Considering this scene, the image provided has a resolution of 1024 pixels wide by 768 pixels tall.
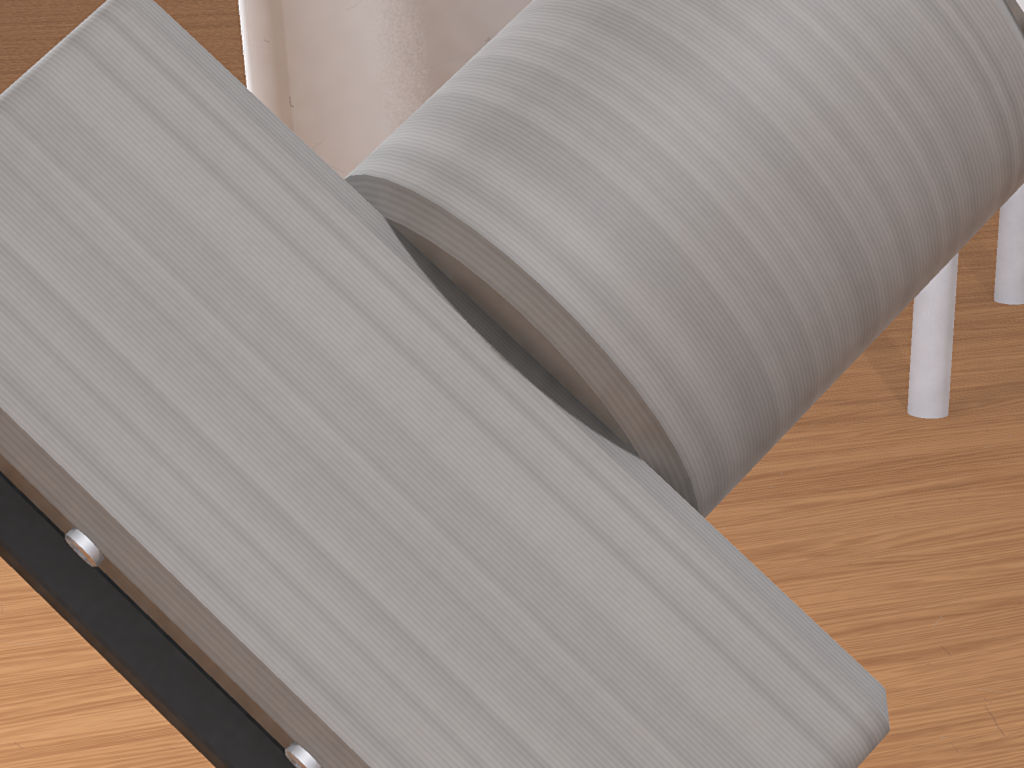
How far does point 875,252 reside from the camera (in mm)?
300

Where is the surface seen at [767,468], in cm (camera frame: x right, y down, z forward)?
(16.3, 5.4, 164.3)

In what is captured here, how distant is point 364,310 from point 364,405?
1.1cm

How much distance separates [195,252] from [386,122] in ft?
0.581

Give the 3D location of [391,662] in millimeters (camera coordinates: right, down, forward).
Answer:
(-13, 30, 279)

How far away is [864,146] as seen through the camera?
0.968ft

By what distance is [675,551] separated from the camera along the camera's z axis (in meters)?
0.285

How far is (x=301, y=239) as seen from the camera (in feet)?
0.953

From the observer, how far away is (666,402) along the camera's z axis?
0.942 feet

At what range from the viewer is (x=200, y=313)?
28.7 cm

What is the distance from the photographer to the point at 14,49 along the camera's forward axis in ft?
11.617

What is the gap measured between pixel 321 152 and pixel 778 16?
0.186m

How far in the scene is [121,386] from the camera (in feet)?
0.930

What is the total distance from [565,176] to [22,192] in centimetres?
6.1

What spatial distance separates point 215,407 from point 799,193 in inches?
2.76

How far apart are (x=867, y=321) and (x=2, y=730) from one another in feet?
3.133

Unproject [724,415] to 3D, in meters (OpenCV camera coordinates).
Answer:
(0.024, 0.004, 0.293)

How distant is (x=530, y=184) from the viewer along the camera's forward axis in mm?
287
